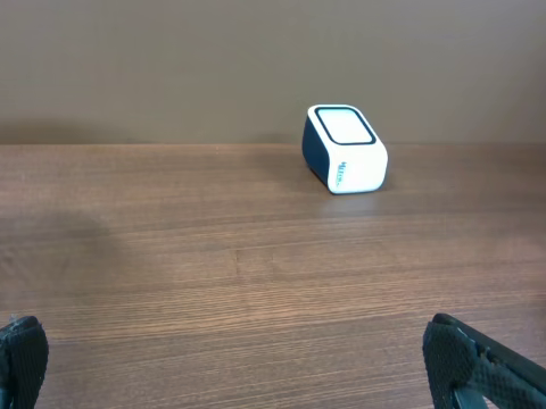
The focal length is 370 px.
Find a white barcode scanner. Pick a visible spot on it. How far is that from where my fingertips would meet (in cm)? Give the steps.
Where the fingertips would meet: at (235, 336), depth ~ 9.5 cm
White barcode scanner: at (344, 149), depth ~ 47.9 cm
Ahead = object depth - fingertip depth = 47.9 - 9.5 = 38.4 cm
Right of the fingertips ~ 13.7 cm
Down from the fingertips ~ -10.7 cm
Total distance = sqrt(ahead**2 + right**2 + down**2) = sqrt(38.4**2 + 13.7**2 + (-10.7)**2) = 42.2 cm
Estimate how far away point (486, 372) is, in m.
0.072
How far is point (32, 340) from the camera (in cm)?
8.7
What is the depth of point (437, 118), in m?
0.670
